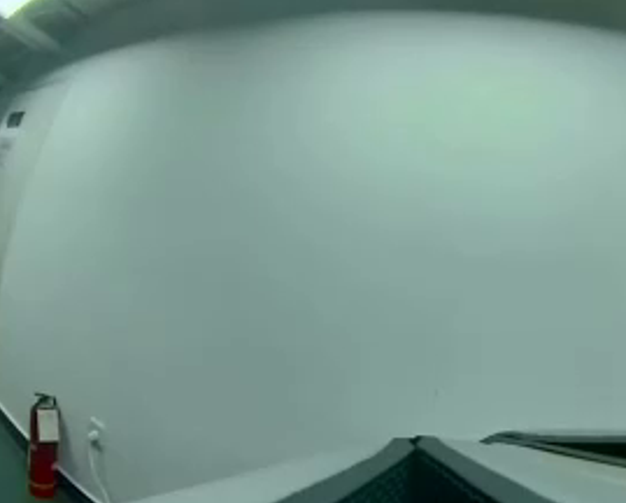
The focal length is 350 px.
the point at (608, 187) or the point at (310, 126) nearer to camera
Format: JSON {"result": "point at (608, 187)"}
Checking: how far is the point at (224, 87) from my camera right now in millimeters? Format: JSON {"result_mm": 1394}
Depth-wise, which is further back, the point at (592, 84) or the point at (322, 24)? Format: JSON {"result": "point at (322, 24)"}
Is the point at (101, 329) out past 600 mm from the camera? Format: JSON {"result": true}
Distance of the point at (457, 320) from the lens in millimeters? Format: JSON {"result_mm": 807}
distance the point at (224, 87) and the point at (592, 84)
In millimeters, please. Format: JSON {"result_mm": 1331}
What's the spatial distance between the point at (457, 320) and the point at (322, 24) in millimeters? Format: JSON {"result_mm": 1209}
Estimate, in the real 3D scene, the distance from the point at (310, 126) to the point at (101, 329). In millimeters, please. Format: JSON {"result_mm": 1127}
